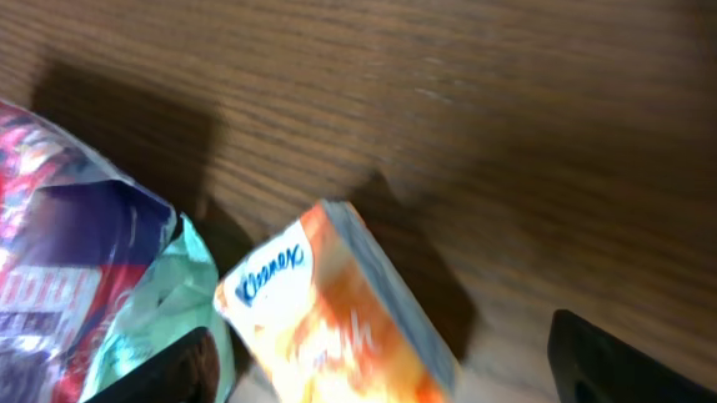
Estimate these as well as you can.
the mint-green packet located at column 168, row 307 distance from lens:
5 inches
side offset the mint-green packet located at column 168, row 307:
left: 3 inches
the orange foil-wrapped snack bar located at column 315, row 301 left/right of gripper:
left
